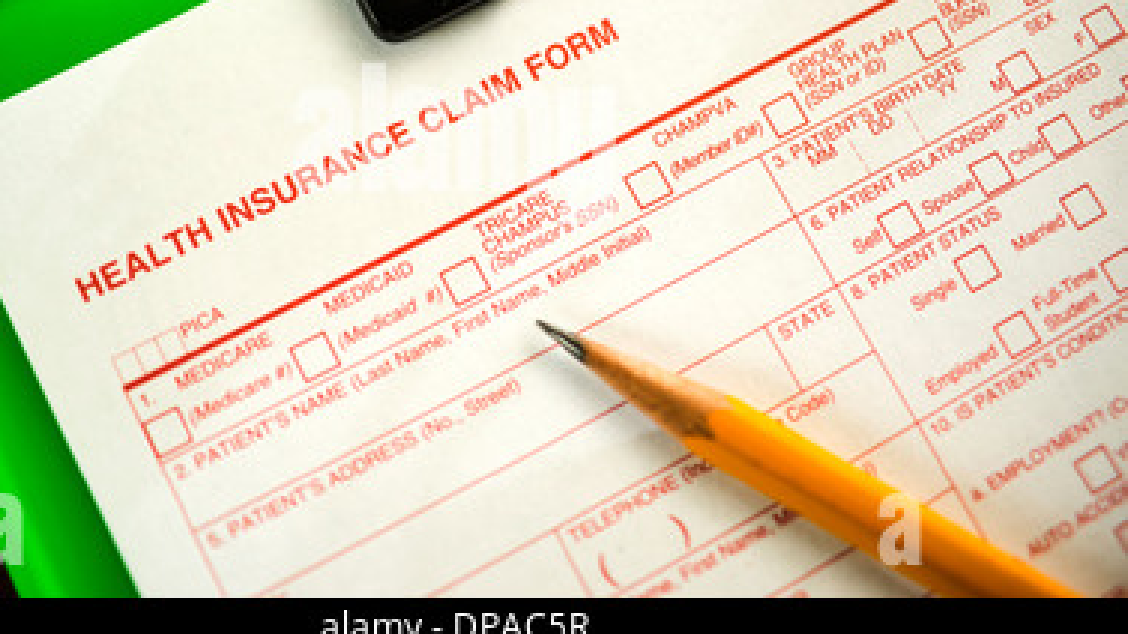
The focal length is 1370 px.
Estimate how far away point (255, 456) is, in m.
0.147
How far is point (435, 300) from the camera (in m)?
0.150
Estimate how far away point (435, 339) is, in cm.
14.9
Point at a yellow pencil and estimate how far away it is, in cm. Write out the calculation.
Location: (809, 479)
Edge pixels: (540, 324), (1072, 593)
Apparent size = sqrt((1072 - 540)^2 + (593 - 324)^2) = 596 px
True size: about 6.4 cm
Distance from the camera = focal length * true size / apparent size = 1370 * 6.4 / 596 = 14.7 cm
